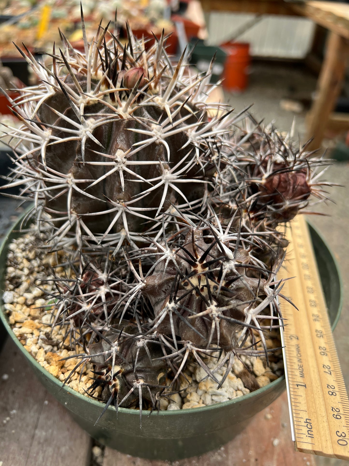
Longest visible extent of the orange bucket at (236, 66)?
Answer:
0.37 m
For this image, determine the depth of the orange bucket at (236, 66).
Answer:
3.85 m
